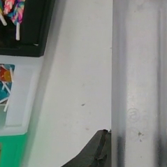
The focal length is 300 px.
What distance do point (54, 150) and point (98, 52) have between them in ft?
0.591

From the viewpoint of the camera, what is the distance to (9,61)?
35.6cm

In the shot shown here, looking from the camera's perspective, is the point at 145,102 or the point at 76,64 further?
the point at 76,64

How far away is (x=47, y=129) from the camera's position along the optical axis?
1.481 ft

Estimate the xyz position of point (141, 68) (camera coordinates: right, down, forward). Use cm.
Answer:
(2.5, -0.7, 13.1)

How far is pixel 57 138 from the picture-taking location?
0.449 metres

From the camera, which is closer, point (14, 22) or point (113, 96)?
point (113, 96)

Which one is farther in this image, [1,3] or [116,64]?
[1,3]

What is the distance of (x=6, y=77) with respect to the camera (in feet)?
1.282

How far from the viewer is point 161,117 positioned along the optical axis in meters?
0.128

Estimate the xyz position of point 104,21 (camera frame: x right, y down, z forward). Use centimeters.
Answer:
(2.4, -6.8, 33.9)

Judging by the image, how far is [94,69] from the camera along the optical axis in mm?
370

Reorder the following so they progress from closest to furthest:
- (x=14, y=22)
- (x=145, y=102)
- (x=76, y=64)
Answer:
(x=145, y=102)
(x=14, y=22)
(x=76, y=64)

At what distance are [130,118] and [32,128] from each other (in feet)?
1.161

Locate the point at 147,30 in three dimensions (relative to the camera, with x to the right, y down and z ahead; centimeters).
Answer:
(2.8, -2.3, 13.2)

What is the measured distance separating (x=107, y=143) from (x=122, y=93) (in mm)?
23

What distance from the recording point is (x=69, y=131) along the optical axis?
432 millimetres

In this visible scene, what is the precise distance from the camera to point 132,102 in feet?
0.426

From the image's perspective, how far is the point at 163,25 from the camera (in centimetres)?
13.2

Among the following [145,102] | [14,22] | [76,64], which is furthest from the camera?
[76,64]

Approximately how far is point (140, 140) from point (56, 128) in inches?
12.74
